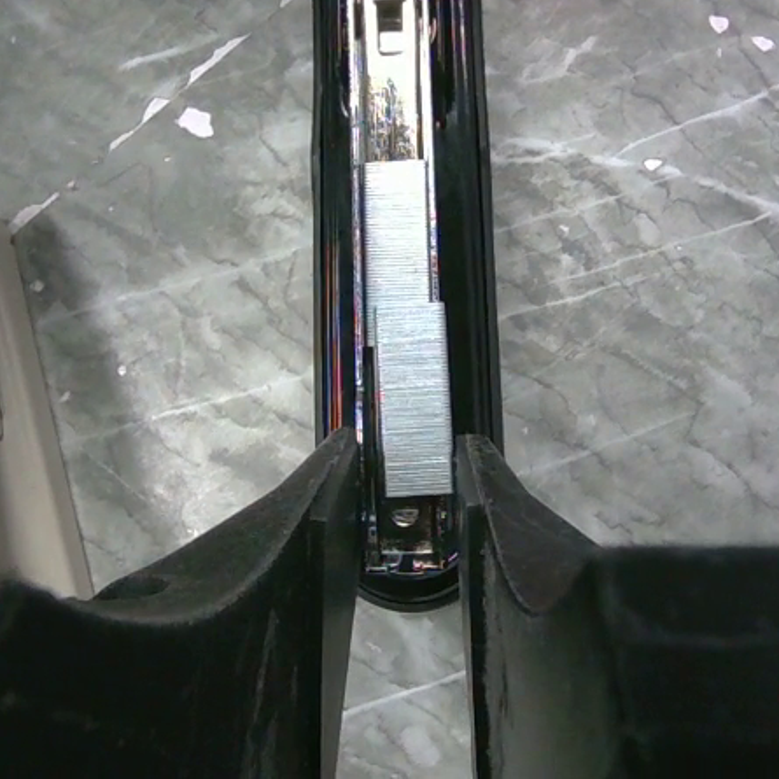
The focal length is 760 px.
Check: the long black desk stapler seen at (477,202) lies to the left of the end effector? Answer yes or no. no
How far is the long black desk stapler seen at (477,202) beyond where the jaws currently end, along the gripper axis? 5 cm
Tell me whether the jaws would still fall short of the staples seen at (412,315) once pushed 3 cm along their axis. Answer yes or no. no
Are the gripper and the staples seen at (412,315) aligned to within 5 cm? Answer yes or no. yes
